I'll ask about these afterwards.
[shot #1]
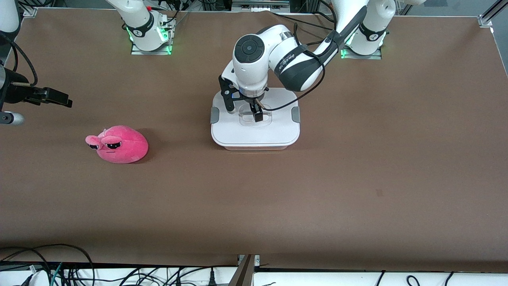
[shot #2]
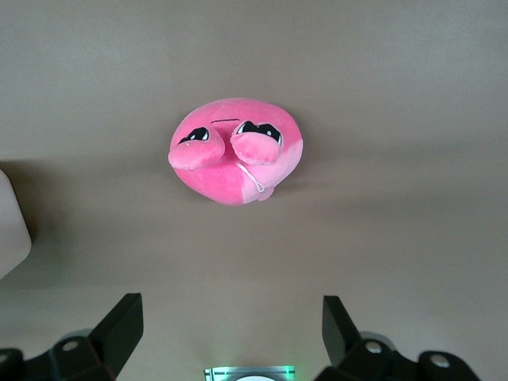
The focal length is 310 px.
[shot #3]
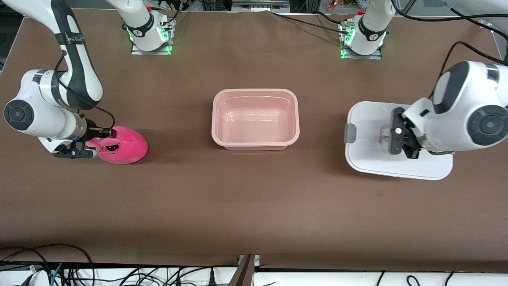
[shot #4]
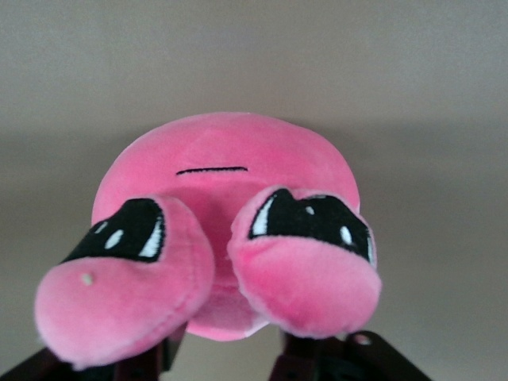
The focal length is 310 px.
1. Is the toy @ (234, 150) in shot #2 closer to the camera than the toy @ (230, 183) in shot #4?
nope
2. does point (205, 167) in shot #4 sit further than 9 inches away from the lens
nope
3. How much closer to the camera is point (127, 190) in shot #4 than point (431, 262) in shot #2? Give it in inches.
15
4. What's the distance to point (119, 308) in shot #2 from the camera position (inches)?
5
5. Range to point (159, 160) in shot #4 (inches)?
7
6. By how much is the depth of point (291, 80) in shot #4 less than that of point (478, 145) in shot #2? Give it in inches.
9
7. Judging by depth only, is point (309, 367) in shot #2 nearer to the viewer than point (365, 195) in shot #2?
nope
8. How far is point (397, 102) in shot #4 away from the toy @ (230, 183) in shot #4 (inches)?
7
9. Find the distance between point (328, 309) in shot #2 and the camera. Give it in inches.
5
